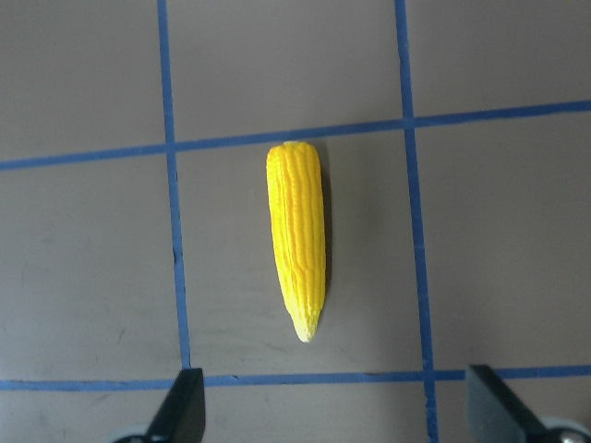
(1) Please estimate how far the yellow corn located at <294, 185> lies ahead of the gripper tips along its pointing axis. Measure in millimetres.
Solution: 233 mm
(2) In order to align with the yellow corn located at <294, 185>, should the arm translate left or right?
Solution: left
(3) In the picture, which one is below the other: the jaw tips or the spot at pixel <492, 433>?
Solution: the spot at pixel <492, 433>
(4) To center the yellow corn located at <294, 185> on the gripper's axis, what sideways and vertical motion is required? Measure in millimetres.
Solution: 16 mm to the left / 68 mm up
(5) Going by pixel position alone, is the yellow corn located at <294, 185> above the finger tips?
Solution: yes
